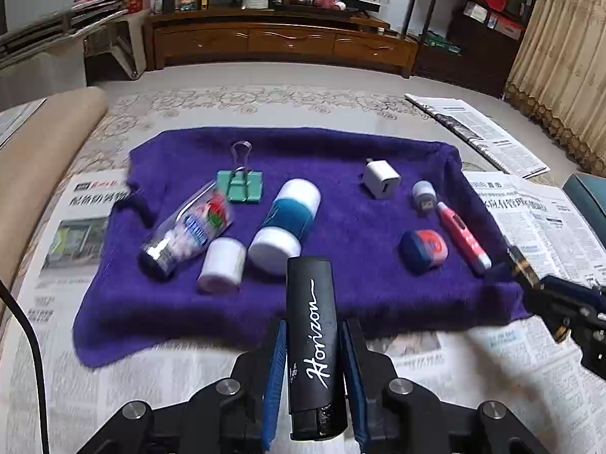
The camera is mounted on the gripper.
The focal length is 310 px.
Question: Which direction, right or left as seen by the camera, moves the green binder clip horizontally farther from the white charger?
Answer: left

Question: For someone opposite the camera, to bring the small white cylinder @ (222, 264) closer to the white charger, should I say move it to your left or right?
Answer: left

